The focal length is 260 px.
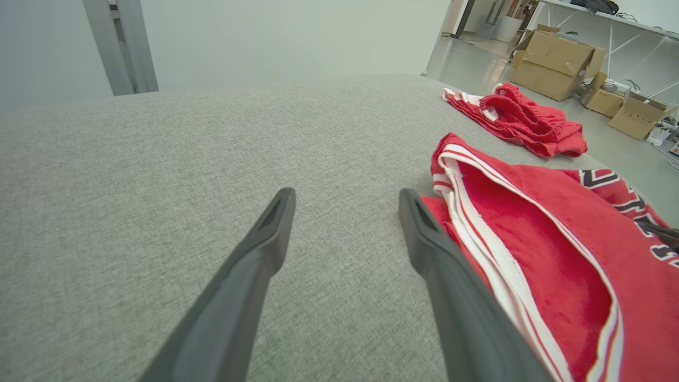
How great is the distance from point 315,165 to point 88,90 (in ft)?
1.722

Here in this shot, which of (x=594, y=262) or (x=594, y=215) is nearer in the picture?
(x=594, y=262)

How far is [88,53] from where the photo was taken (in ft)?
1.358

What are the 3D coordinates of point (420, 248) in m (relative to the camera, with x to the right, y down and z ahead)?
(0.025, 0.021, 0.082)

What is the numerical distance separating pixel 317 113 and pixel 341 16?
1.805 feet

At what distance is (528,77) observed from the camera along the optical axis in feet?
7.661

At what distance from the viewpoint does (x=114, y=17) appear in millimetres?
412

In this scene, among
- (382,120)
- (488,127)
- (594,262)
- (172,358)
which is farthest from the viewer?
(488,127)

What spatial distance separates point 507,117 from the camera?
36.6 centimetres

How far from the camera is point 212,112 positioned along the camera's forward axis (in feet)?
0.758

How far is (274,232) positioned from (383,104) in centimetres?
28.1

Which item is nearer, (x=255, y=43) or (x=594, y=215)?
(x=594, y=215)

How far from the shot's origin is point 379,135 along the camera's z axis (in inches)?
10.13

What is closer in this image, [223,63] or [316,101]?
[316,101]

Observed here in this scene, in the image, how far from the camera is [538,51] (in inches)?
85.46

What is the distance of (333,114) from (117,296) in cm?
22.4

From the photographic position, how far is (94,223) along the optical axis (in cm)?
12.8

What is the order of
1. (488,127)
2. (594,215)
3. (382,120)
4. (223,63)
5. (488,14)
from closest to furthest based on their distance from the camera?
(594,215), (382,120), (488,127), (223,63), (488,14)

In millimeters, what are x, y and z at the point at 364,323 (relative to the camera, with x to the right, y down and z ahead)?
(11, 67, 122)

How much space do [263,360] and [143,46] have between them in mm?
583

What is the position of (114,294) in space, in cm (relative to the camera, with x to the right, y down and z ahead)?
(-9.9, 4.9, 10.7)

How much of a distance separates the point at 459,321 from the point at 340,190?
12.8 cm

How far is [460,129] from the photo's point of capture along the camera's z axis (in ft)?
1.066
